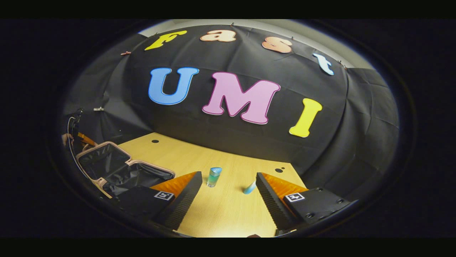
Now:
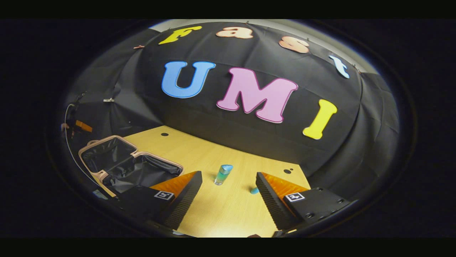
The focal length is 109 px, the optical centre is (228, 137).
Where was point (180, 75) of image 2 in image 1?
[165, 82]
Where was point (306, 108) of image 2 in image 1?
[291, 108]
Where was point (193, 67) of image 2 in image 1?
[178, 74]
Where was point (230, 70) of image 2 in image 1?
[213, 74]
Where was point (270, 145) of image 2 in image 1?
[258, 145]
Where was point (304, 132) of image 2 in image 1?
[290, 132]
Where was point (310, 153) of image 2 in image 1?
[299, 150]
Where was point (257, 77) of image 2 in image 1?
[240, 81]
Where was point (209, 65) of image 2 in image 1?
[193, 71]
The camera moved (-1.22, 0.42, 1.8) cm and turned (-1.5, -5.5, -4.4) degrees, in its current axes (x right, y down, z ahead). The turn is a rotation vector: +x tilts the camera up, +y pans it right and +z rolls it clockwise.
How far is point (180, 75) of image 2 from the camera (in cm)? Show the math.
Same point in image 1: (165, 82)
Lens distortion: too large to triangulate
Depth ≈ 48.1 cm
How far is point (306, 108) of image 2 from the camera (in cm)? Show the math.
Same point in image 1: (291, 108)
Lens distortion: too large to triangulate
Depth ≈ 46.3 cm
